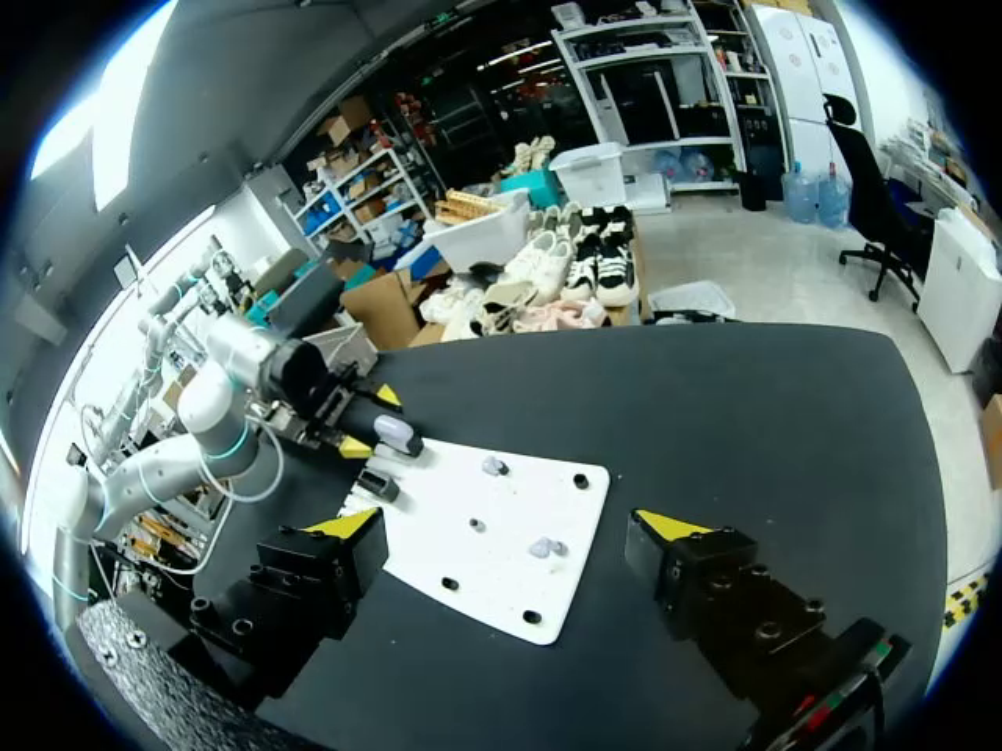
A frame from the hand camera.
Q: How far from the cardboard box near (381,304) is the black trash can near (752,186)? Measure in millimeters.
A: 2839
